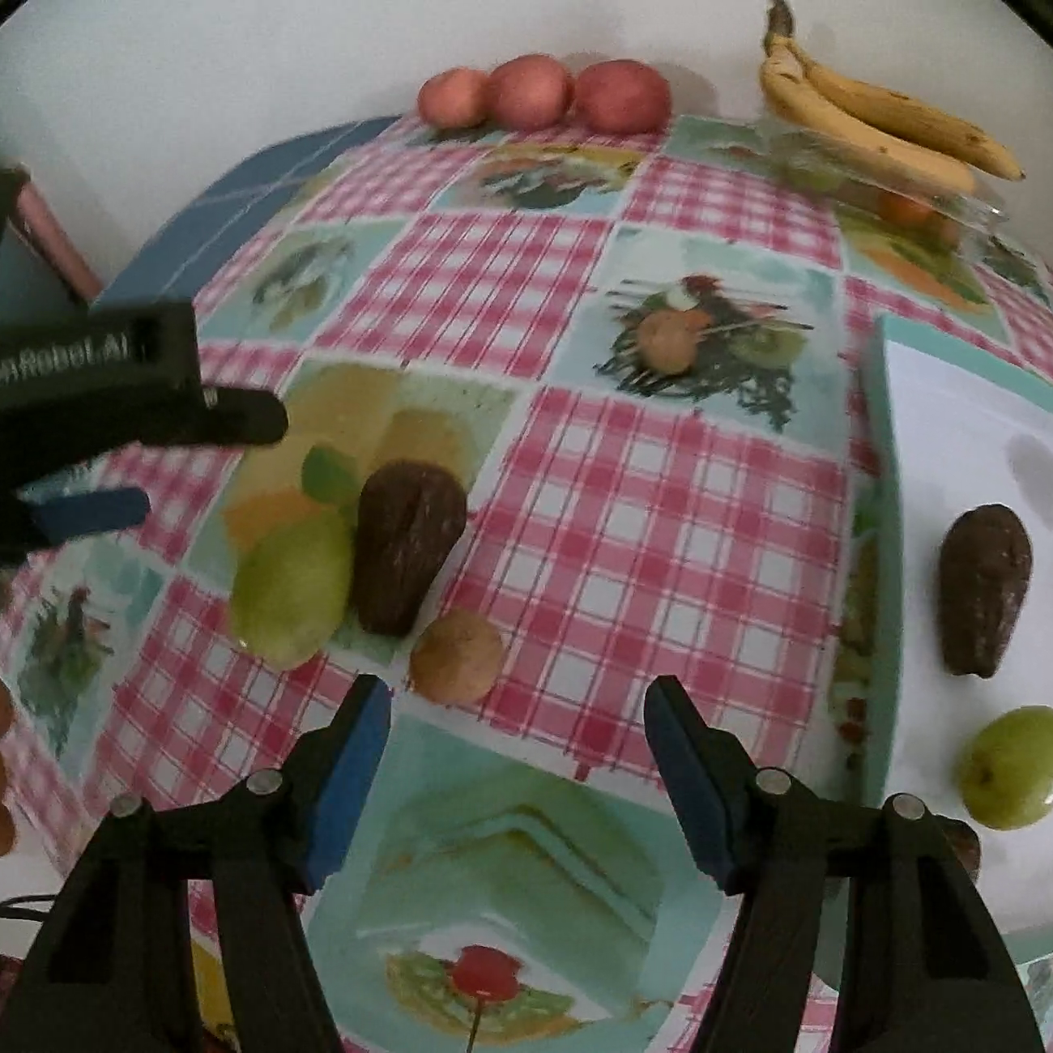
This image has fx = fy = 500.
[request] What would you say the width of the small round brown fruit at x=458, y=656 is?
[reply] 0.9 in
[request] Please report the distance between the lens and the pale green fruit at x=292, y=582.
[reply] 5.3 in
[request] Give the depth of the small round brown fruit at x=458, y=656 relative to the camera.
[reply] 5.2 in
